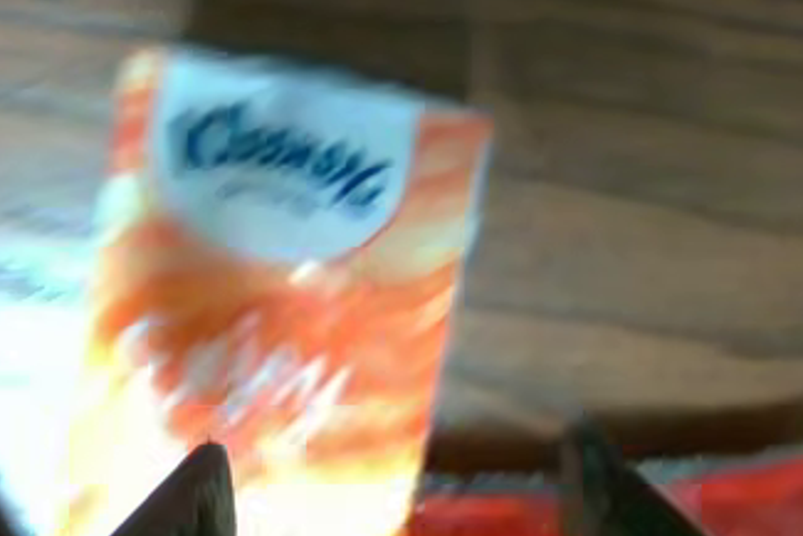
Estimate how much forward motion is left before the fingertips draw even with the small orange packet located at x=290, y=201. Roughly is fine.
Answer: about 0.03 m
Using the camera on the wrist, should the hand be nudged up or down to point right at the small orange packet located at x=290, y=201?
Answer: up
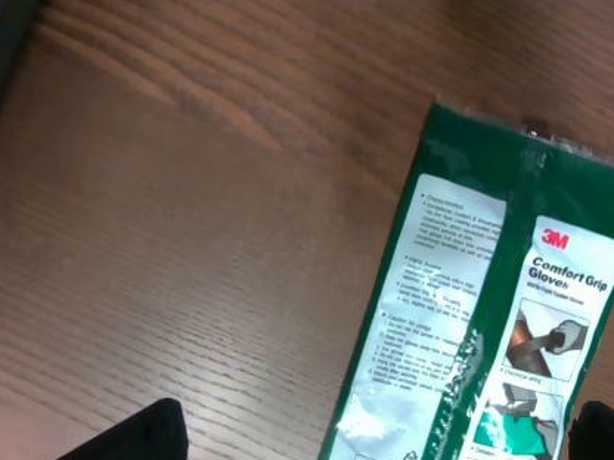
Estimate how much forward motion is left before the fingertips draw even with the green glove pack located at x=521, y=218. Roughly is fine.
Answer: about 0.18 m
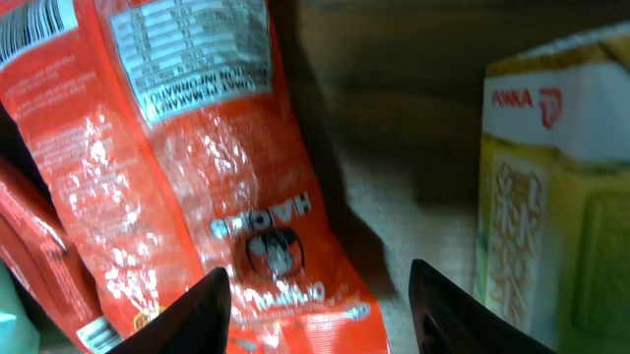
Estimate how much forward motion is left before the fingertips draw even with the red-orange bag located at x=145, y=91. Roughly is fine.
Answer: about 0.02 m
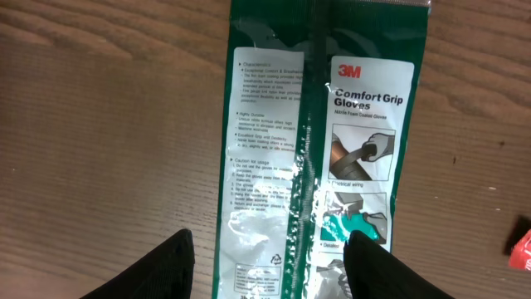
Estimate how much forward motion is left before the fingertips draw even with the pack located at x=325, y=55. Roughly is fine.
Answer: about 0.12 m
